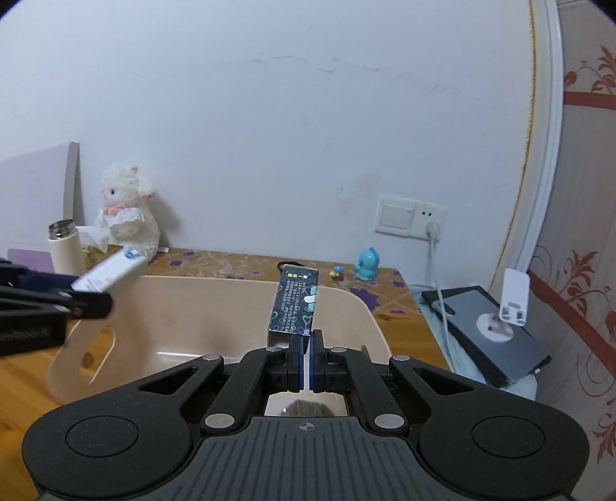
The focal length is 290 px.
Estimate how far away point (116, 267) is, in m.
0.174
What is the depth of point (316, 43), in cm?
46.7
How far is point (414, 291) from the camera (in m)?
0.692
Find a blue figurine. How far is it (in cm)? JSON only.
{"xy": [366, 266], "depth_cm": 60.9}
